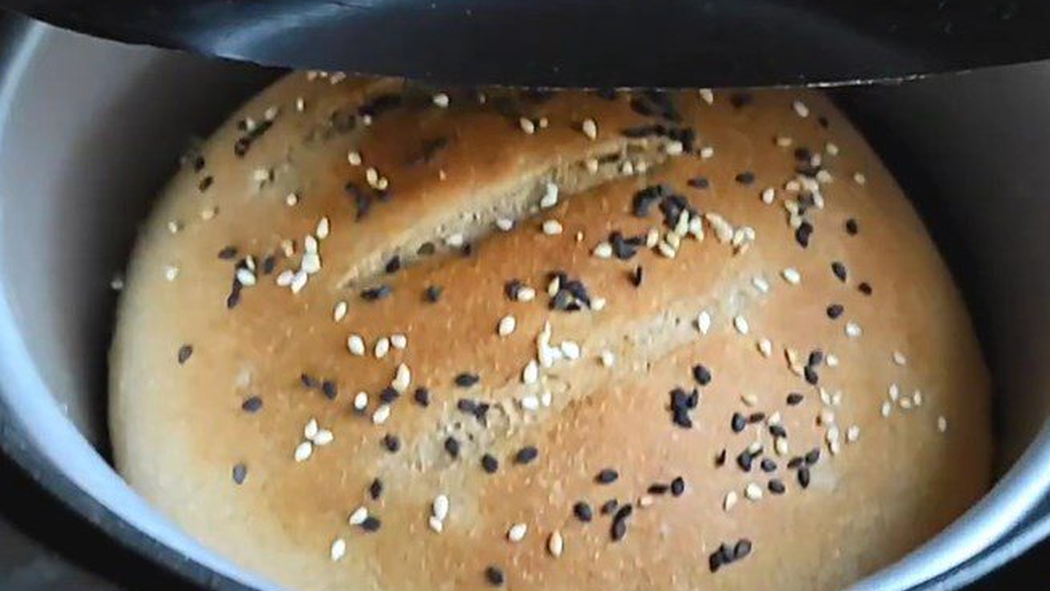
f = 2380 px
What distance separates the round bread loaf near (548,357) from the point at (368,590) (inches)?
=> Close to 2.4 inches.
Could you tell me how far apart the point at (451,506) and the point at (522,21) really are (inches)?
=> Roughly 3.8 inches.
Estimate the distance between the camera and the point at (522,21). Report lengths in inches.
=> It's 18.3 inches away.
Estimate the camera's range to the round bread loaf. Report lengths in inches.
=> It's about 18.9 inches away.
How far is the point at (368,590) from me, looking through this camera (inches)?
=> 18.5 inches from the camera.
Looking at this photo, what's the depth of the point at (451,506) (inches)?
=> It's roughly 18.6 inches from the lens.
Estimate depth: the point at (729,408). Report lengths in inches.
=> It's roughly 18.8 inches from the lens.
